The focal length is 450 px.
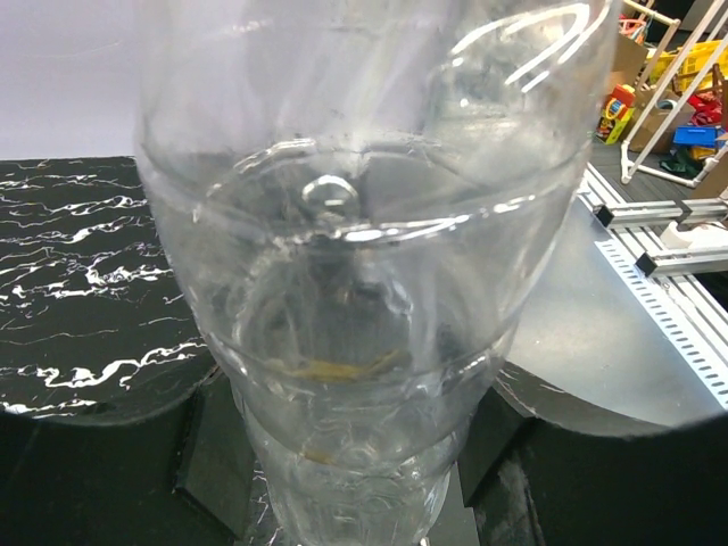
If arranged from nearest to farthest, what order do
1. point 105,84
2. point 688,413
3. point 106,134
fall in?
point 688,413, point 105,84, point 106,134

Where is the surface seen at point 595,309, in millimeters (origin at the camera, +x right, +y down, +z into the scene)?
(315, 45, 605)

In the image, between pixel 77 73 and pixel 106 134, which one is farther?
pixel 106 134

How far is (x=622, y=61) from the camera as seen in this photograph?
101.31 inches

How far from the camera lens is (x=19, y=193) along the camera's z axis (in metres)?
0.619

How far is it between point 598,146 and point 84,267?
270.9 centimetres

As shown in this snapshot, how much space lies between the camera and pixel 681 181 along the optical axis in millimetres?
2347

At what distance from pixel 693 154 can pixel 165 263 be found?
284.7cm

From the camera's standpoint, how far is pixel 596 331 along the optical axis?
579mm

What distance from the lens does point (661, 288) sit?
2.126 feet

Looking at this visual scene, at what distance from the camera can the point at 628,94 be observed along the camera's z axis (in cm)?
243.6

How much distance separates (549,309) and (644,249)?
0.801ft

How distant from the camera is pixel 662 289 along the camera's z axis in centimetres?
64.7

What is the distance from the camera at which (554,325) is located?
1.891ft

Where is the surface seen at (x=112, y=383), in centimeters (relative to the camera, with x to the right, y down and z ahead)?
(-26.2, 11.0, 45.4)

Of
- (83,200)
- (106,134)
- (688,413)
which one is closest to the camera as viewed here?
(688,413)

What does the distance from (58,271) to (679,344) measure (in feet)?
2.627

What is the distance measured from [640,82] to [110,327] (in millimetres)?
3084

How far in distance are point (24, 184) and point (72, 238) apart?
146 mm

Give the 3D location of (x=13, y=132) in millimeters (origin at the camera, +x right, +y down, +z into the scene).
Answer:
(-549, -225, 682)

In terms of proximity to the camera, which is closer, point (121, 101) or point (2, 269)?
point (2, 269)

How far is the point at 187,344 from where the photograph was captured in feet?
1.626

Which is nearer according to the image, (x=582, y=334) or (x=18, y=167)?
(x=582, y=334)
